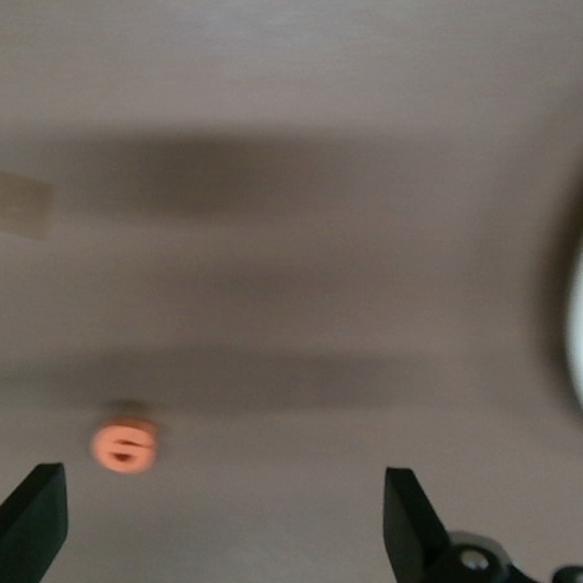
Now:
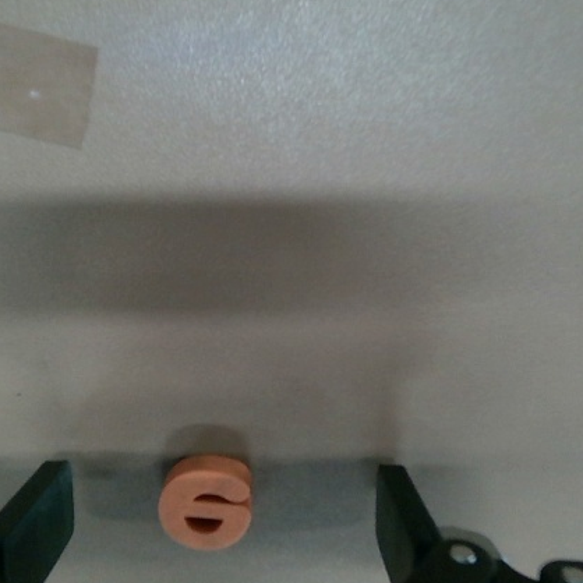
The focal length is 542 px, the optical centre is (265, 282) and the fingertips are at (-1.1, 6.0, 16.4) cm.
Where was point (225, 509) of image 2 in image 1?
[137, 450]
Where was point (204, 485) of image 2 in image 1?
[123, 435]
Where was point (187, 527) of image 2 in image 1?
[112, 458]
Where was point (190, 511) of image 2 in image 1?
[114, 449]
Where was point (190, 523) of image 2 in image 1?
[114, 456]
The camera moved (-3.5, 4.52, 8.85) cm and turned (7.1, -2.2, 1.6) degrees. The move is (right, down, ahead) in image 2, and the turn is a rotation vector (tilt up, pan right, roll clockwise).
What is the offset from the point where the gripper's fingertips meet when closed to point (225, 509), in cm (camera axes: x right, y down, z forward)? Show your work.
Same point in image 1: (137, 450)
Lens distortion: small
Without the rotation = (137, 450) rotated by (-7.1, 2.2, -1.6) degrees = (159, 529)
Shift in x = 159 - 225 = -66 px
Pixels from centre = 159 - 265 = -106 px
Depth = (focal length * move right - pixels from centre * move ahead) / shift = (542 * (-3.5) - (-106) * 8.85) / (-66) = (-1897 - (-938.1)) / (-66) = -958.9 / (-66) = 14.5 cm
Right of the camera = (x - centre x) * depth / focal length = (225 - 265) * 14.5 / 542 = -1.1 cm
Down from the camera = (y - centre y) * depth / focal length = (509 - 282) * 14.5 / 542 = 6.1 cm
From the fingertips = (right, down, depth) - fingertips = (-1.1, 6.1, 14.5) - (-1.1, 6.0, 16.4) = (0.0, 0.1, -1.9) cm
Would the fingertips close on that exact spot? yes
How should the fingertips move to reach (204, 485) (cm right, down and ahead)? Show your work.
Same point in image 1: (123, 435)
Lens distortion: small
Without the rotation = (123, 435) rotated by (-7.1, 2.2, -1.6) degrees = (145, 513)
Shift in x = 145 - 204 = -59 px
Pixels from centre = 145 - 265 = -120 px
Depth = (focal length * move right - pixels from centre * move ahead) / shift = (542 * (-3.5) - (-120) * 8.85) / (-59) = (-1897 - (-1062)) / (-59) = -835 / (-59) = 14.2 cm
Right of the camera = (x - centre x) * depth / focal length = (204 - 265) * 14.2 / 542 = -1.6 cm
Down from the camera = (y - centre y) * depth / focal length = (485 - 282) * 14.2 / 542 = 5.3 cm
From the fingertips = (right, down, depth) - fingertips = (-1.6, 5.3, 14.2) - (-1.1, 6.0, 16.4) = (-0.5, -0.7, -2.2) cm
Would the fingertips close on that exact spot? yes
